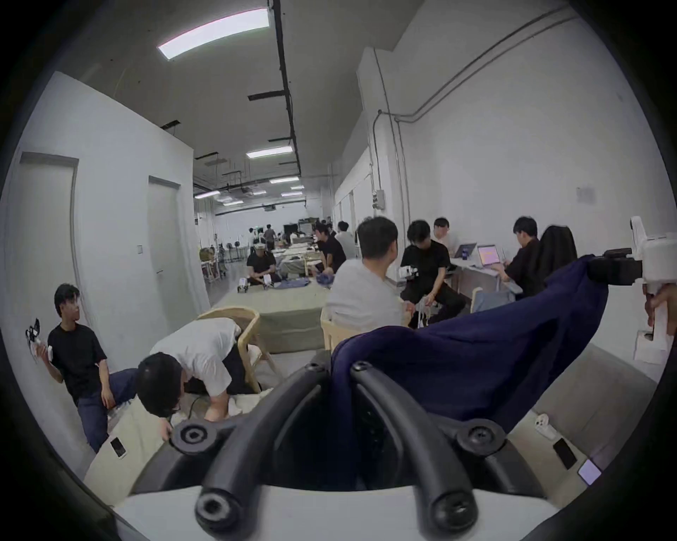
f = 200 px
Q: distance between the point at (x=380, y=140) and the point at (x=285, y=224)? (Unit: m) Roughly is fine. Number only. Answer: 4.3
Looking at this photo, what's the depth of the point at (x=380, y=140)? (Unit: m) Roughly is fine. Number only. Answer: 3.3
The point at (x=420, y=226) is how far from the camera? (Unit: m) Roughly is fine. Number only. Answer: 1.8
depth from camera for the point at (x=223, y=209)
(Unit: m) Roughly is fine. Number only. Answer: 6.2
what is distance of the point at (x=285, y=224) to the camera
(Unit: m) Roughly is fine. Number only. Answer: 6.5
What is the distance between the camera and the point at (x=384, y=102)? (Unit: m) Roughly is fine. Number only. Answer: 2.9
